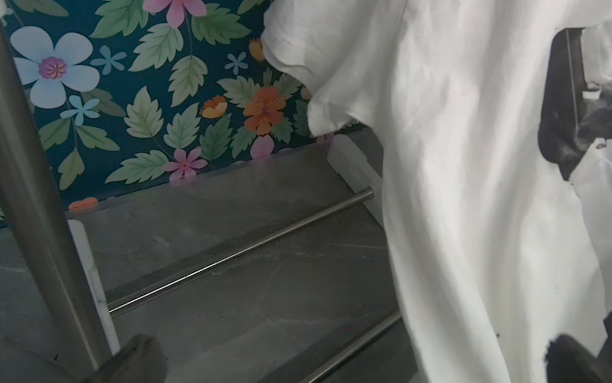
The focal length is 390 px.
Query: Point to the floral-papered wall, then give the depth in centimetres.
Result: (x=156, y=33), 46.7 centimeters
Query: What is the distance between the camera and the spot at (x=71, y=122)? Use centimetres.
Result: I'd estimate 49.6 centimeters.
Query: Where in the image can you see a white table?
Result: I can't see the white table here.
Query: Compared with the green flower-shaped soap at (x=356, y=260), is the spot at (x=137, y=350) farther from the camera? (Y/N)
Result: This image doesn't seem to have a green flower-shaped soap in it.
